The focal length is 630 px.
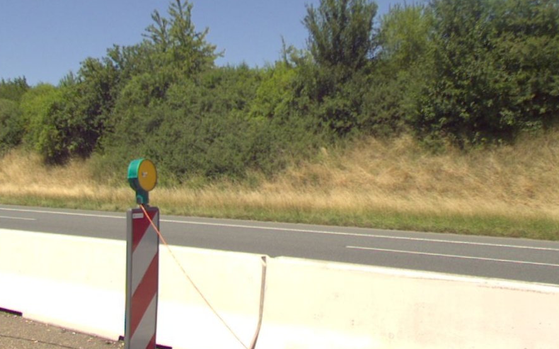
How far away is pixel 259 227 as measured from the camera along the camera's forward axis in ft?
71.5

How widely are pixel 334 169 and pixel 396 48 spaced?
29.7 feet

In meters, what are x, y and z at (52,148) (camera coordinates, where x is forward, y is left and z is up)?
(40.79, 15.27, 1.67)

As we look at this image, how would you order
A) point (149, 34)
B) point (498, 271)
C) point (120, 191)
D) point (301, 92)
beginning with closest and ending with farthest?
point (498, 271), point (120, 191), point (301, 92), point (149, 34)

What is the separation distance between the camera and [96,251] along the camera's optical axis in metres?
12.3

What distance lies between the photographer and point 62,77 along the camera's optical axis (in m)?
50.8

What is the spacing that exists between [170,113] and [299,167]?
382 inches

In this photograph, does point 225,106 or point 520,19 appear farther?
point 225,106

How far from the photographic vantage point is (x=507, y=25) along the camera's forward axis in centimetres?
2818

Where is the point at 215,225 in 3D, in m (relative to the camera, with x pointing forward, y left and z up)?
(22.29, 2.30, -1.76)

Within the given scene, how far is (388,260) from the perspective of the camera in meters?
12.5

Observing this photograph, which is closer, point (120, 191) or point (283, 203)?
point (283, 203)

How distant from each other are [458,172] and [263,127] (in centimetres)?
996

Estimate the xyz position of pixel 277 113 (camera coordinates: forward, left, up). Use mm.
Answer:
(32390, 154, 3025)

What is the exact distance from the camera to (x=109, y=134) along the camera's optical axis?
36.8 meters

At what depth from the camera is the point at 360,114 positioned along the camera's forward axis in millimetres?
31668

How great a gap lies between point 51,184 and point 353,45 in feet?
66.0

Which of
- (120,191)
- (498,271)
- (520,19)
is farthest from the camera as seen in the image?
(120,191)

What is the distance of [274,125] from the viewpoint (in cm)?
3205

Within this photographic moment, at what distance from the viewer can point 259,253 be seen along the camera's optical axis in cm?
1302

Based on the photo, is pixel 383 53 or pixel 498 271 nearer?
pixel 498 271

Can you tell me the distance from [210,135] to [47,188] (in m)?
12.5

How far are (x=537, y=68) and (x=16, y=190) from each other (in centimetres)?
3040
